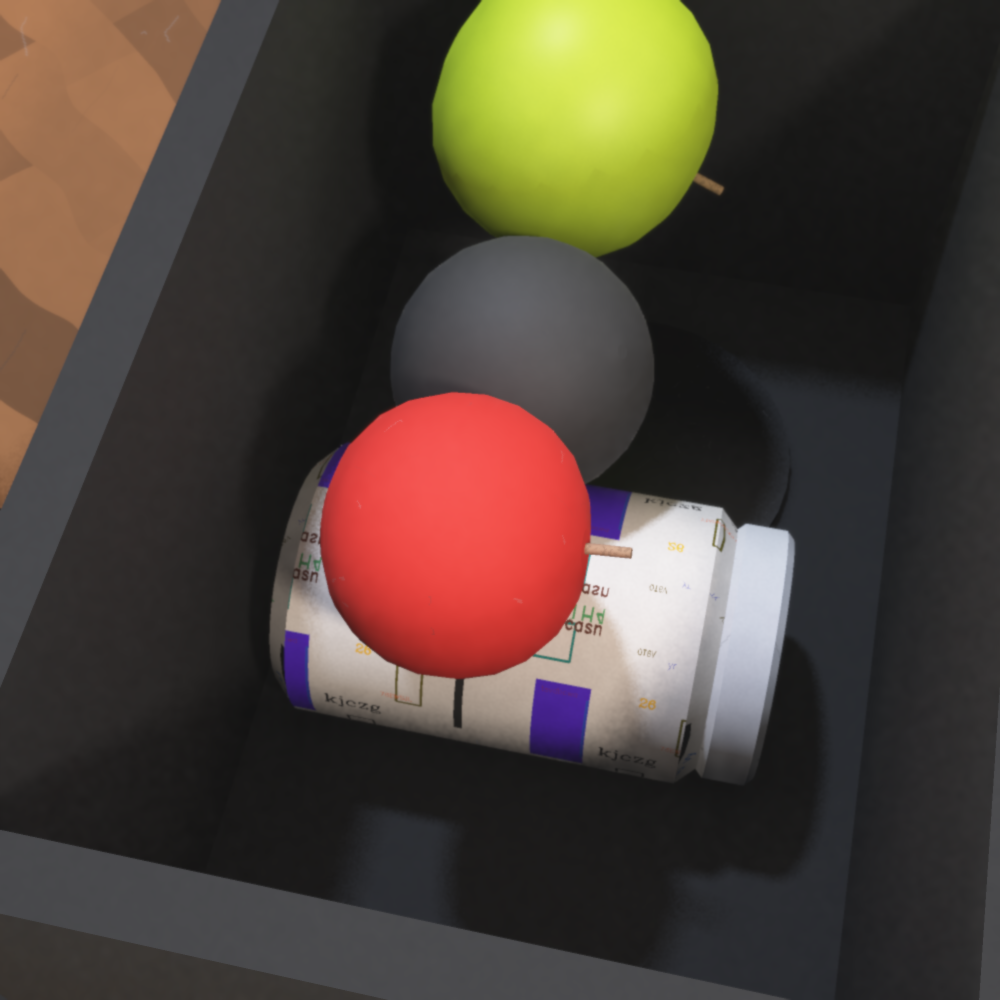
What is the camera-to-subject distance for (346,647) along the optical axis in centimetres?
39.7

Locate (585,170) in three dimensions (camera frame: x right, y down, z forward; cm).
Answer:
(2.1, -8.0, 37.8)

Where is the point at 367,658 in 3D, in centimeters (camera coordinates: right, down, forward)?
(-3.4, 4.0, 39.7)

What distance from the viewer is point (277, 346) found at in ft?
1.346

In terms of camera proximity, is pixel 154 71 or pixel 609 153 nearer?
pixel 609 153

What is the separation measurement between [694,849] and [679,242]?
20.2cm

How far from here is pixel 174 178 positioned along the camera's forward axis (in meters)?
0.336

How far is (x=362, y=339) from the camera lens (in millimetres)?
503

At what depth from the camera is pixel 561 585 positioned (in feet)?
1.078

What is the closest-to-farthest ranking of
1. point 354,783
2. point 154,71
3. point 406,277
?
point 354,783 < point 406,277 < point 154,71

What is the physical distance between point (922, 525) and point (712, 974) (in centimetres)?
13.1

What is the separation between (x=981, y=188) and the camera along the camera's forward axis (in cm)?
40.4

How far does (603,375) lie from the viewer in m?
0.367

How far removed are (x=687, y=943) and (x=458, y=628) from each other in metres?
0.146

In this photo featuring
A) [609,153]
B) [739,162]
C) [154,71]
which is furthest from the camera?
[154,71]

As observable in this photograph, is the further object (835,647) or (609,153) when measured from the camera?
(835,647)

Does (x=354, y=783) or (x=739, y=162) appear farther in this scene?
(x=739, y=162)

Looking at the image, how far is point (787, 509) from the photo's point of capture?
48.3 cm

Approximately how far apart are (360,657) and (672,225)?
19.6 cm

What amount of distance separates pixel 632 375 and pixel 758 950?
6.31 inches

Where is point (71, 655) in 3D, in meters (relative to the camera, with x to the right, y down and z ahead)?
(-0.085, 0.031, 0.308)

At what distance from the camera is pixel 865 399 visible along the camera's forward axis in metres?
0.502

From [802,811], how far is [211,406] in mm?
199
